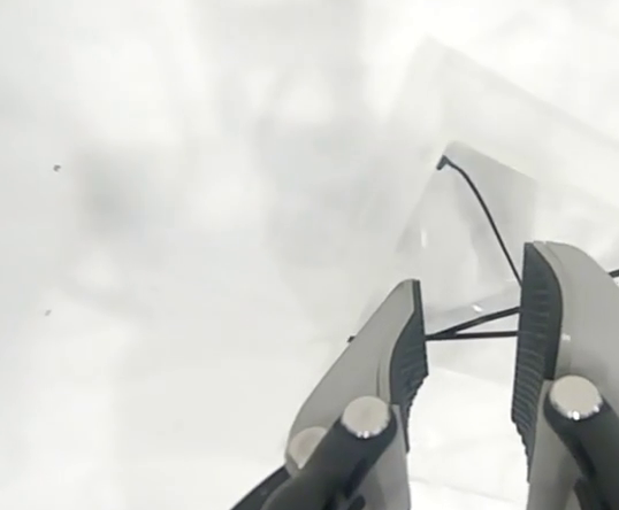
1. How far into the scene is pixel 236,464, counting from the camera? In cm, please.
It's 21.2 centimeters away.
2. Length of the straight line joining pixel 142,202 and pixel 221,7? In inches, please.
~2.1 inches
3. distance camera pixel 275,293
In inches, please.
Looks like 6.3 inches.
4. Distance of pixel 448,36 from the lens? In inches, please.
It's 4.3 inches away.
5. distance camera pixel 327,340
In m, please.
Somewhere near 0.167 meters.
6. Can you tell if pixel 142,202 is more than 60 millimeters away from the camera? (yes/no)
Yes.
